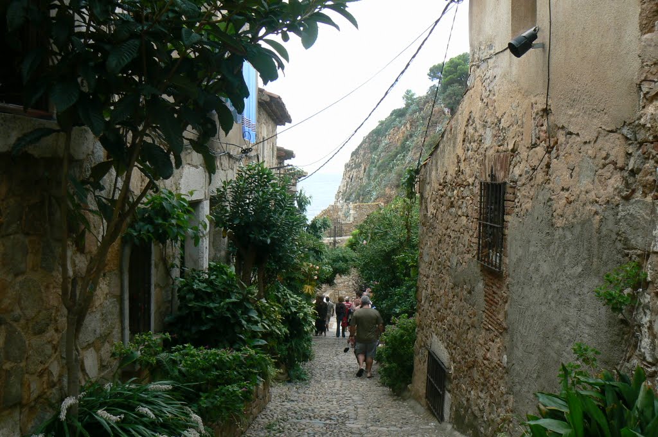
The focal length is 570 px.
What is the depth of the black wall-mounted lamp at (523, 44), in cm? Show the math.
Opposite edges: (508, 50), (539, 28)
True size ≈ 28.5 cm
Apparent size = √((539 - 508)² + (50 - 28)²) = 38 px
Depth = focal length · true size / apparent size = 570 · 28.5 / 38 = 427.5 cm
